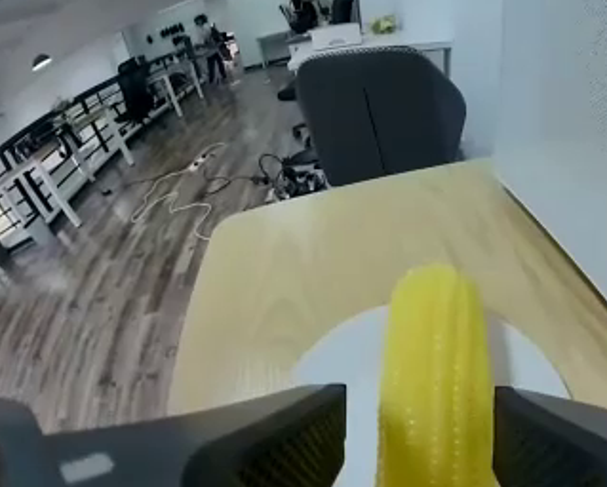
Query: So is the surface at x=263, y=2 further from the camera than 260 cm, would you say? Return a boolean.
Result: True
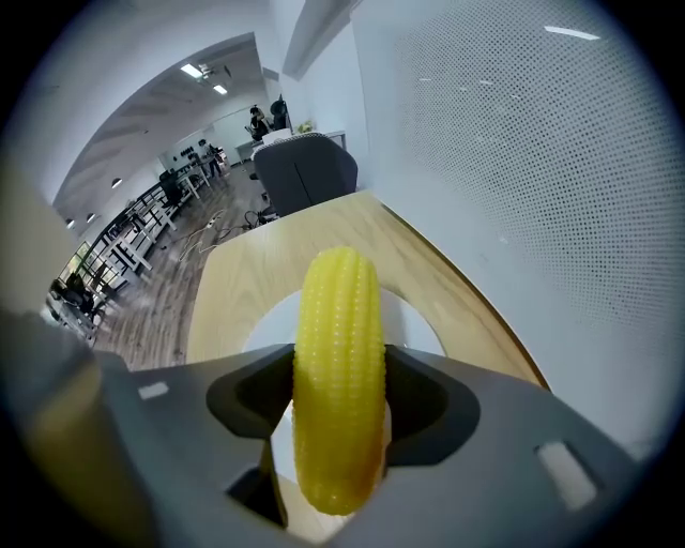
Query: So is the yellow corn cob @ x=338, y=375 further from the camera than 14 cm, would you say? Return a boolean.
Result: False
